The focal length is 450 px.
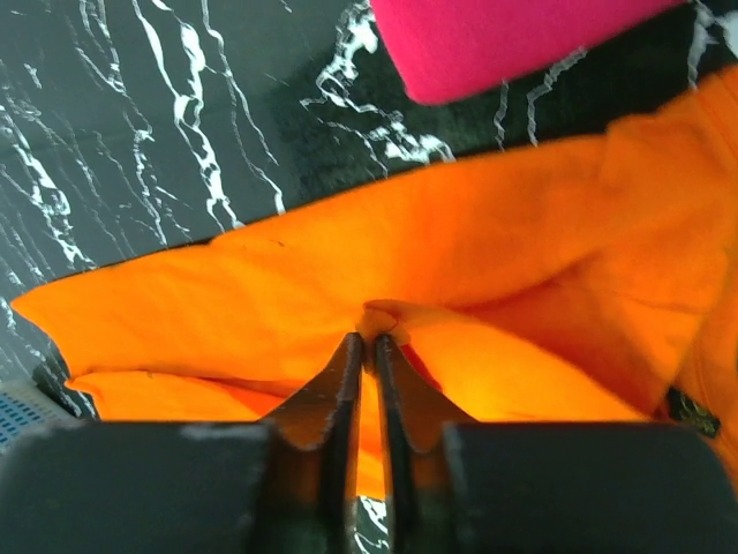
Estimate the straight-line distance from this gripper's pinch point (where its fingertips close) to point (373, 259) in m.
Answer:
0.077

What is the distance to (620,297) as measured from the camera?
0.520 ft

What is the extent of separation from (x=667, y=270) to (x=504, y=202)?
0.059m

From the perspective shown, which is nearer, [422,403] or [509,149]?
[422,403]

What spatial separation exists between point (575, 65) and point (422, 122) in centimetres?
5.9

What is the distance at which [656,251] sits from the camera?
0.142 meters

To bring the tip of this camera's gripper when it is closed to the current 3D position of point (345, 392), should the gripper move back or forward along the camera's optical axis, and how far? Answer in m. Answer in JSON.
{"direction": "back", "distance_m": 0.057}

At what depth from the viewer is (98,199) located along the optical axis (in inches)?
13.01

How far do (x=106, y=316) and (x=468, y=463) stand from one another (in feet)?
1.466

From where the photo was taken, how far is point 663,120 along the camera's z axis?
0.430 ft

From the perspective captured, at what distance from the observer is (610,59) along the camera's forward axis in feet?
0.467

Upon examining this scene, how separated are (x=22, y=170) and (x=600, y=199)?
0.431 meters

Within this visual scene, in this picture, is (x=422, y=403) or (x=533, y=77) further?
(x=533, y=77)

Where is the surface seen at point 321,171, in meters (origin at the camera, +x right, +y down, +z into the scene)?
(-0.025, -0.054, 0.219)

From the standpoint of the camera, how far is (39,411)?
0.585 m

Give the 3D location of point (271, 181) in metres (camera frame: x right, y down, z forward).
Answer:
(-0.054, -0.053, 0.238)

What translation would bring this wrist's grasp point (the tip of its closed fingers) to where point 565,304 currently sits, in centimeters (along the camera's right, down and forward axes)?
(7.6, -1.1, 2.4)

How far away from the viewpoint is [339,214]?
219 millimetres

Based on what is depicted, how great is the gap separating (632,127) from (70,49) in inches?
12.15

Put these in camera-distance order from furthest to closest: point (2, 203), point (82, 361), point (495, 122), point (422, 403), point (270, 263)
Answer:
point (82, 361) > point (2, 203) > point (270, 263) > point (495, 122) > point (422, 403)

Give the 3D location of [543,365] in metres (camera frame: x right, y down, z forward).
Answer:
(0.069, 0.034, 0.182)

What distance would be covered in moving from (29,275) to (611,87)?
54.3 cm

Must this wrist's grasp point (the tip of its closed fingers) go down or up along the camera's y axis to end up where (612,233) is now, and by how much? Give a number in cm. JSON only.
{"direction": "up", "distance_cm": 3.5}

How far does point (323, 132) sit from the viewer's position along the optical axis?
0.683 feet

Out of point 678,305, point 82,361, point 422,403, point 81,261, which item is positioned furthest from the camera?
point 82,361

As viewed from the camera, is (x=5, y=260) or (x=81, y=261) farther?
(x=5, y=260)

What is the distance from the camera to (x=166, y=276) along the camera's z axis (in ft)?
1.055
